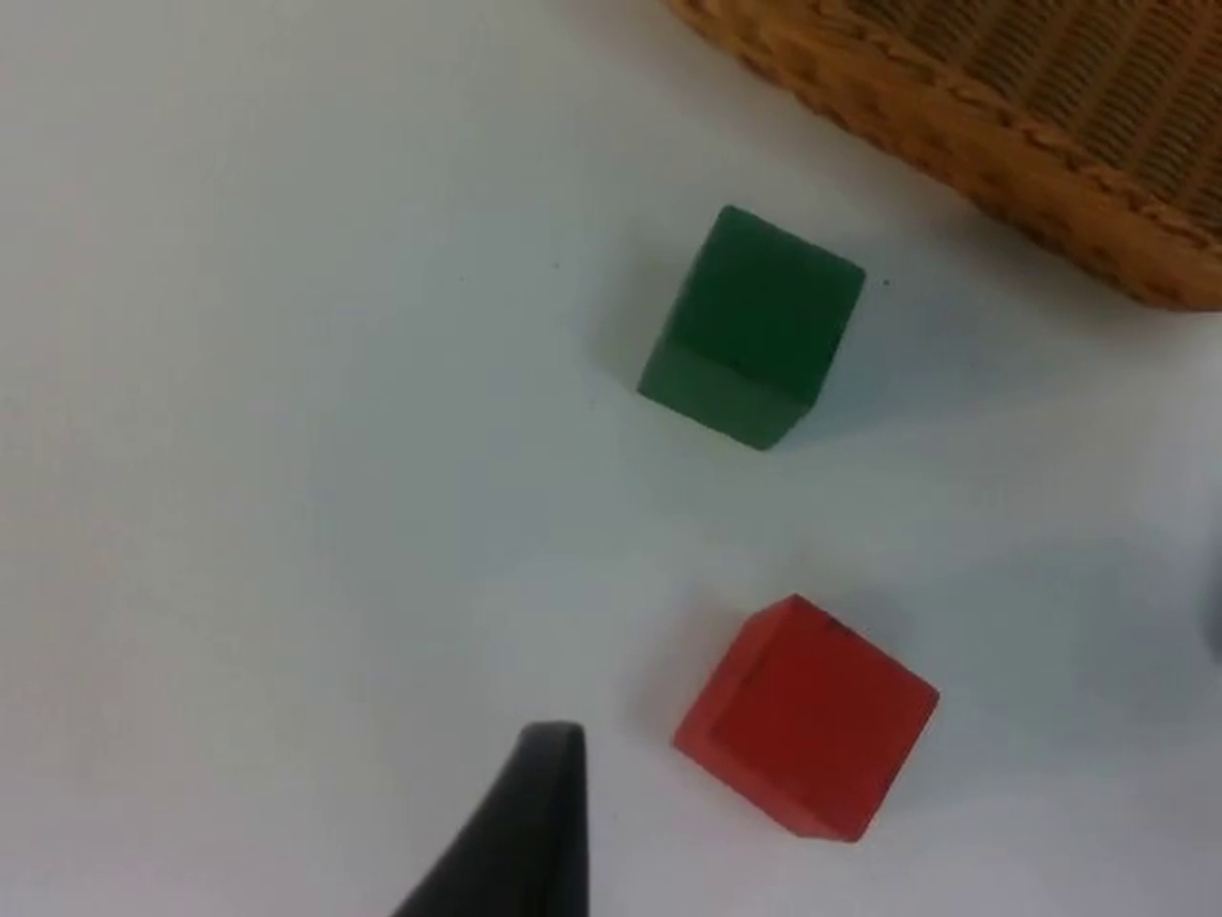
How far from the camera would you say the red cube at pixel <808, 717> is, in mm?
314 mm from the camera.
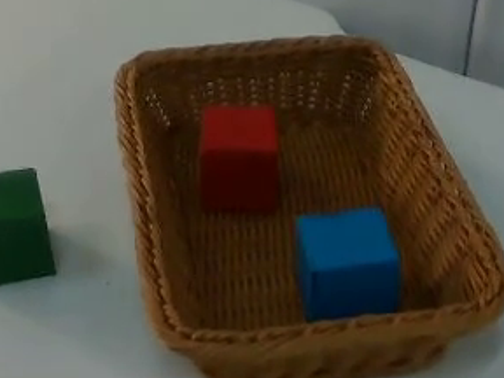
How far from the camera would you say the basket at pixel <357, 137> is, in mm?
750 mm from the camera.
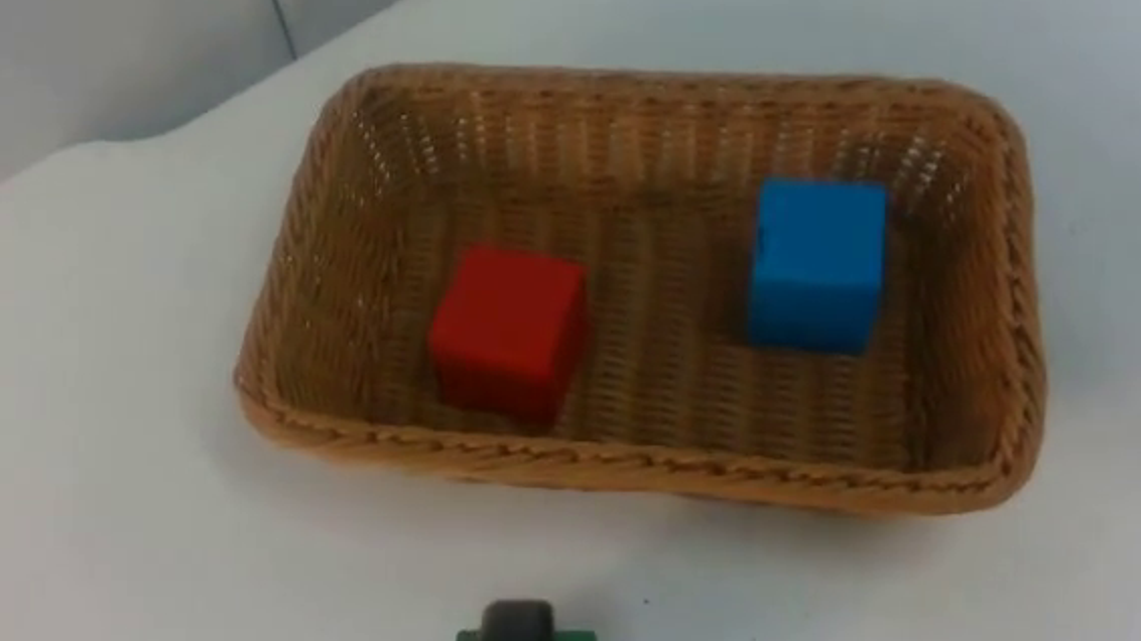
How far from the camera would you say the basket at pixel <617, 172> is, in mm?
558 mm from the camera.
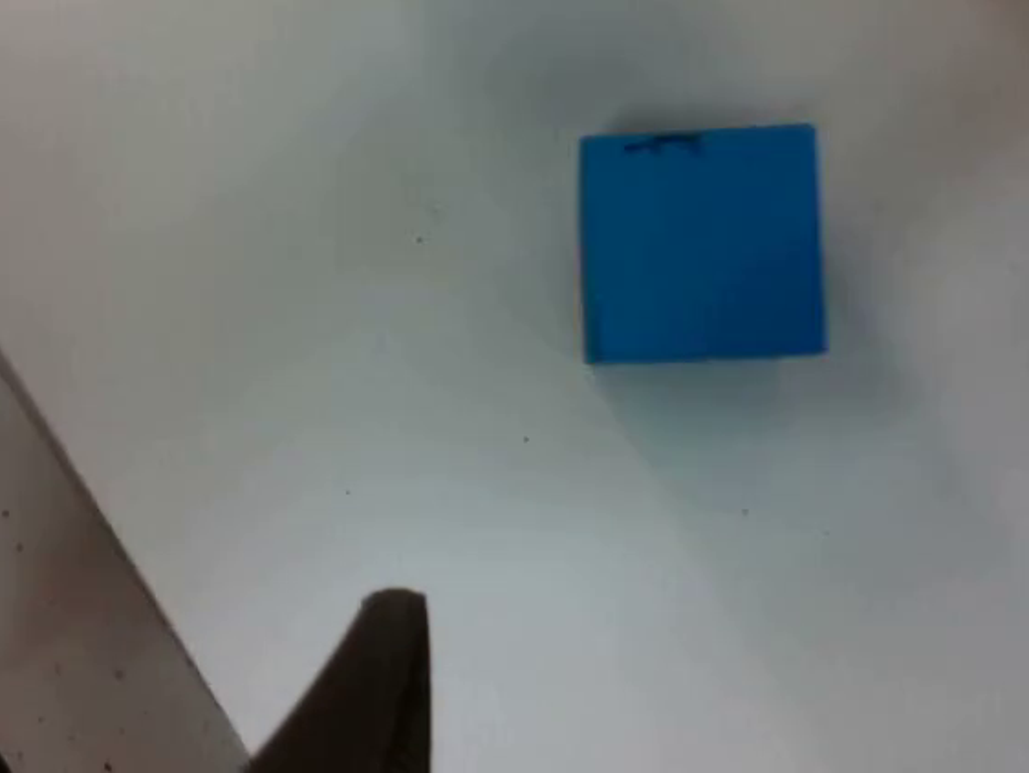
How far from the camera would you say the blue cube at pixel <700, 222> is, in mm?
232 mm from the camera.
